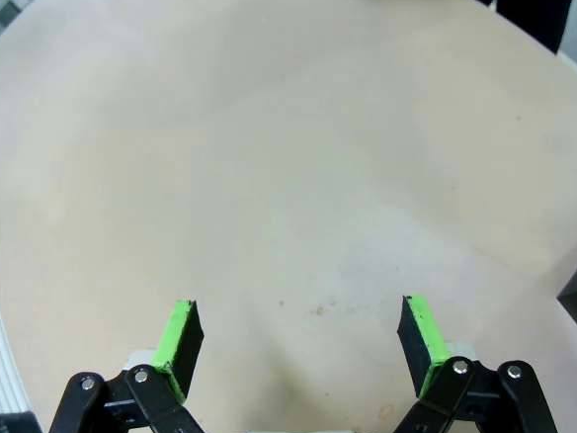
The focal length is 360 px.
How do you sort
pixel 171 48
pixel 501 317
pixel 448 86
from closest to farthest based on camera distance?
pixel 501 317 → pixel 448 86 → pixel 171 48

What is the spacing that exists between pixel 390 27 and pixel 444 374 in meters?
0.302

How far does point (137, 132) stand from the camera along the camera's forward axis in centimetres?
32.3

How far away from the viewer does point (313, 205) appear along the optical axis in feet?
0.833

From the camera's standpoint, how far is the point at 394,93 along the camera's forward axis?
0.266 meters

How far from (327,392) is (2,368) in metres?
0.602

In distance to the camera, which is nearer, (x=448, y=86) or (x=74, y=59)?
(x=448, y=86)

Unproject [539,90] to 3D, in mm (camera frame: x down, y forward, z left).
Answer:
(-105, 235, -210)

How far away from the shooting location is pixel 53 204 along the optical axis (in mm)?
326

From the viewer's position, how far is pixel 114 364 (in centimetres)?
25.3

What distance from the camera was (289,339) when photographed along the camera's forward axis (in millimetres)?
229

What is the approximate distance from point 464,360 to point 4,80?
75.8cm

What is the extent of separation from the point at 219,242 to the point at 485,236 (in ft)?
0.620

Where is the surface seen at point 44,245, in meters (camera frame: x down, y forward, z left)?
(0.030, 0.313, 0.252)

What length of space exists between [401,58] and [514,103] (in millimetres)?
102

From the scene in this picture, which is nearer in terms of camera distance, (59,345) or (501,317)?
(501,317)

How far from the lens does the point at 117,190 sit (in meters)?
0.306

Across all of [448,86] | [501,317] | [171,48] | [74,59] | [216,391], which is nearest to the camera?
[501,317]

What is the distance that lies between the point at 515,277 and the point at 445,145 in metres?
0.106

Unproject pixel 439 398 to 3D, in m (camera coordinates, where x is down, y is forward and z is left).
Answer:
(0.046, 0.078, -0.038)

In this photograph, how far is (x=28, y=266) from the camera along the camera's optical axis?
312 mm

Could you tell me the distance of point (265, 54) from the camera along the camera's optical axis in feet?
1.027

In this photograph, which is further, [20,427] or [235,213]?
[20,427]
